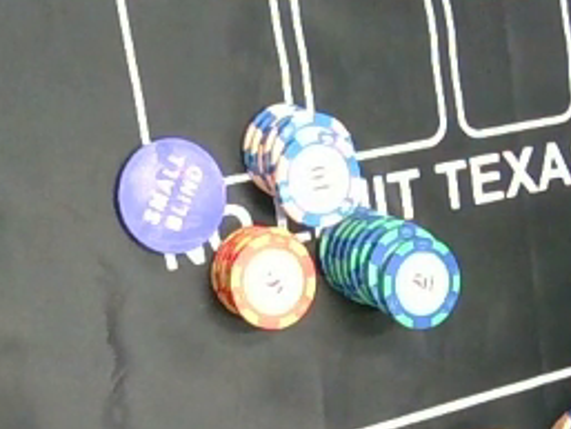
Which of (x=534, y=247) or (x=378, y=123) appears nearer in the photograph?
(x=378, y=123)

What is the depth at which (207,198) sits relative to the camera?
0.373 meters

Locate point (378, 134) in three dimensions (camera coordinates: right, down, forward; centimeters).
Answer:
(4.0, -3.5, 41.9)

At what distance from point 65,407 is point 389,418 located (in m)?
0.158

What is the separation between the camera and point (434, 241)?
399 mm

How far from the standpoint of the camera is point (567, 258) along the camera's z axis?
0.469m

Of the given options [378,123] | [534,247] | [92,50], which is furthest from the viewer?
[534,247]

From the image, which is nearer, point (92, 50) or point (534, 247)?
point (92, 50)

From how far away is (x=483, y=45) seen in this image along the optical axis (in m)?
0.448

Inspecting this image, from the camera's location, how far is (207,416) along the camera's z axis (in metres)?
0.372

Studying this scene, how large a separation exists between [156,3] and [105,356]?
5.78 inches

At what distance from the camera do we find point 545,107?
0.465 metres

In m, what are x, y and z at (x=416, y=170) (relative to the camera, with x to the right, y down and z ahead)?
(0.059, -0.019, 0.428)

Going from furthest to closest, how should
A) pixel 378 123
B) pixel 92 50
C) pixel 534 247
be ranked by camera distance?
pixel 534 247, pixel 378 123, pixel 92 50

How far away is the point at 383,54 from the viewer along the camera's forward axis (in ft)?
1.383

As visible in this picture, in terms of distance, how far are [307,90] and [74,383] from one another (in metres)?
0.164

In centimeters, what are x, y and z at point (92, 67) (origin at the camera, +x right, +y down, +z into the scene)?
(-7.8, -5.9, 35.5)

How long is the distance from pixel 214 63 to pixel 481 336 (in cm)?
18.6

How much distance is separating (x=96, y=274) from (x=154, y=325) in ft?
0.109

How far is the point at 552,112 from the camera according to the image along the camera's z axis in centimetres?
46.7

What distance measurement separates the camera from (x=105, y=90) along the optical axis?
1.173ft

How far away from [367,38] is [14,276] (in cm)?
19.2
